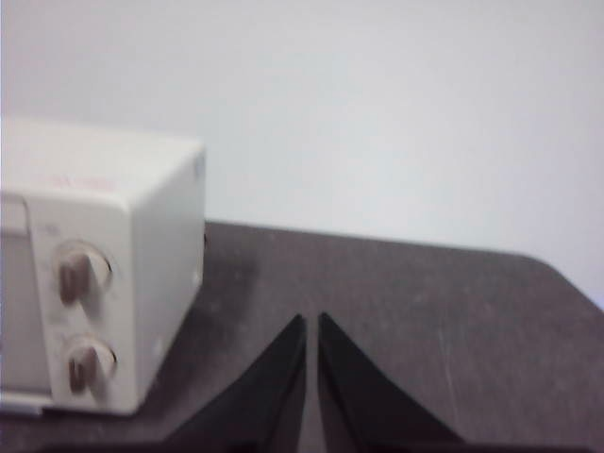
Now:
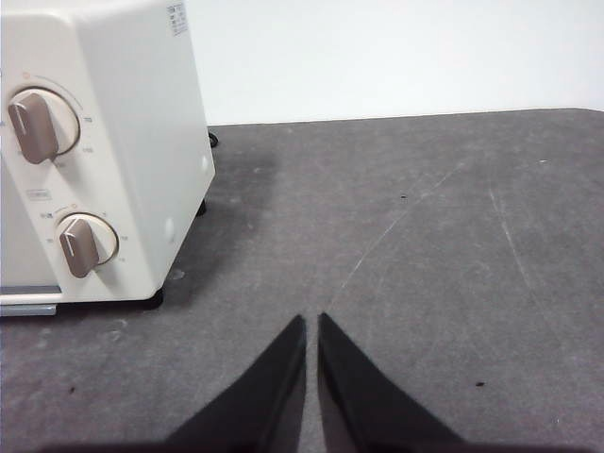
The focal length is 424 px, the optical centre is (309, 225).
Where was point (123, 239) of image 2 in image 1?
[120, 363]
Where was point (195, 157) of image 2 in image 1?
[189, 275]
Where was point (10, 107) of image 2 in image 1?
[64, 267]
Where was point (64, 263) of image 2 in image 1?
[64, 379]
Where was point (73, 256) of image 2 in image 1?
[77, 378]
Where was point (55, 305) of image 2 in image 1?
[43, 409]
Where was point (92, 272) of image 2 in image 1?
[87, 388]
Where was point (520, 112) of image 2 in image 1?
[475, 251]
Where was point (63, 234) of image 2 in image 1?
[74, 360]
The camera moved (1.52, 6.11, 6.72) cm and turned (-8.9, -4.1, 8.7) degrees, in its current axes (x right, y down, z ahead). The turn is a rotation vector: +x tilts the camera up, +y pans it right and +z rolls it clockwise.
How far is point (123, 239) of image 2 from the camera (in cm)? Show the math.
Same point in image 1: (120, 363)
Lens distortion: small
Corrected for the turn = (120, 363) rotated by (8.9, 4.1, -8.7) degrees = (179, 313)
Disparity in y = 313 - 239 = 74 px
Pixels from centre = 313 - 225 = 88 px
Depth = (focal length * move down - pixels from centre * move ahead) / disparity = (424 * 6.11 - 88 * 6.72) / 74 = (2590.64 - 591.36) / 74 = 1999.28 / 74 = 27.0 cm
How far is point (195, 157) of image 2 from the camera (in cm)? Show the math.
Same point in image 1: (189, 275)
Lens distortion: small
Corrected for the turn = (189, 275) rotated by (8.9, 4.1, -8.7) degrees = (226, 224)
Disparity in y = 224 - 157 = 67 px
Pixels from centre = 224 - 225 = -1 px
Depth = (focal length * move down - pixels from centre * move ahead) / disparity = (424 * 6.11 - (-1) * 6.72) / 67 = (2590.64 - (-6.72)) / 67 = 2597.36 / 67 = 38.8 cm
